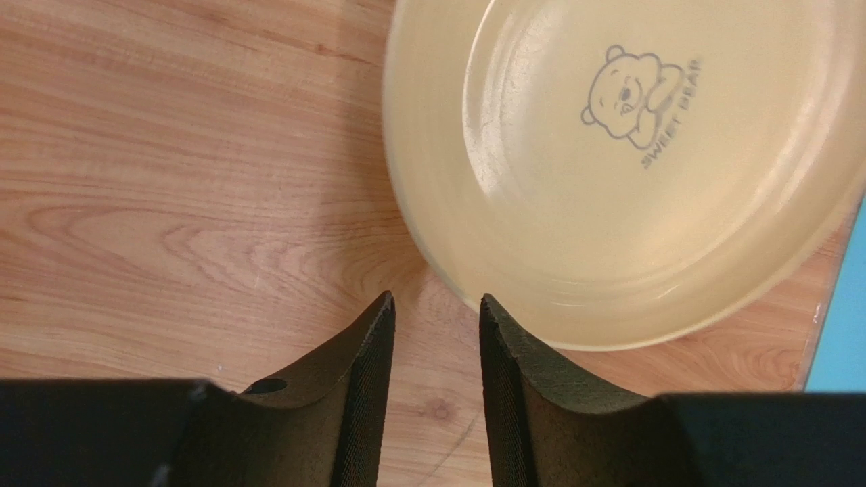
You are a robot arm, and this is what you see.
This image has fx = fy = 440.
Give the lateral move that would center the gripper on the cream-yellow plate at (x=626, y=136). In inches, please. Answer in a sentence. Taken left-right from the claw, the cream-yellow plate at (x=626, y=136) is located 3.0 inches to the right.
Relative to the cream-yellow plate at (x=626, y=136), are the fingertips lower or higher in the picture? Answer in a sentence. In the picture, the fingertips appear lower than the cream-yellow plate at (x=626, y=136).
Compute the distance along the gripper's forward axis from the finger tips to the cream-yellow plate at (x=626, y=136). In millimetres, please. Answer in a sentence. The approach depth from the fingertips to the cream-yellow plate at (x=626, y=136) is about 65 millimetres.
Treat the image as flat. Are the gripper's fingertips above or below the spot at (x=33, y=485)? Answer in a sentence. In the image, the gripper's fingertips are above the spot at (x=33, y=485).
